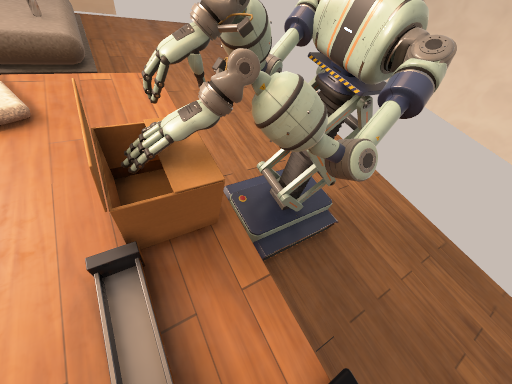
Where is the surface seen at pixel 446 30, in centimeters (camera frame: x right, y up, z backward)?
(267.1, 226.4, -308.2)

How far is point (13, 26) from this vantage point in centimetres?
156.1

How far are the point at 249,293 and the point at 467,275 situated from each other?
75.99 inches

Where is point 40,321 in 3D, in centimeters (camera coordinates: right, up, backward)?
(-36.0, -21.6, -36.7)

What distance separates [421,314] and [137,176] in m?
1.685

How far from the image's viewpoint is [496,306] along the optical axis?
1.468 metres

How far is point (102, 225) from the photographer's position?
1.604 ft

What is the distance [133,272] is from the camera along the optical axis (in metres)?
0.421

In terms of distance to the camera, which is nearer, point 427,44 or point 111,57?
point 427,44

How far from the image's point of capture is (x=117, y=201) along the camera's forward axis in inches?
18.50

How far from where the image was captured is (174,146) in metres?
0.457

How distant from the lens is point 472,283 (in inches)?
60.76

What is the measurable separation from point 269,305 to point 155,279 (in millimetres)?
240

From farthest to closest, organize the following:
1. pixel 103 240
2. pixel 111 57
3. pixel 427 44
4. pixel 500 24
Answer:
1. pixel 500 24
2. pixel 111 57
3. pixel 427 44
4. pixel 103 240

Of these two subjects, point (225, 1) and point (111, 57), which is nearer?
point (225, 1)

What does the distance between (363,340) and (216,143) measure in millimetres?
1655

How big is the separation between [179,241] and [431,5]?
468.1 cm

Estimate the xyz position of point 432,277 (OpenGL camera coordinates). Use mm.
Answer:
(1204, -583, -1500)

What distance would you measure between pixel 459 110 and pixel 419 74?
12.536 feet

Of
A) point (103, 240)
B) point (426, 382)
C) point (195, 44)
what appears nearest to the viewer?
point (195, 44)

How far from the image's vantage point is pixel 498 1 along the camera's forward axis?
2.637 metres

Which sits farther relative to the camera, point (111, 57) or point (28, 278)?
point (111, 57)

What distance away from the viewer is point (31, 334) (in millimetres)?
355
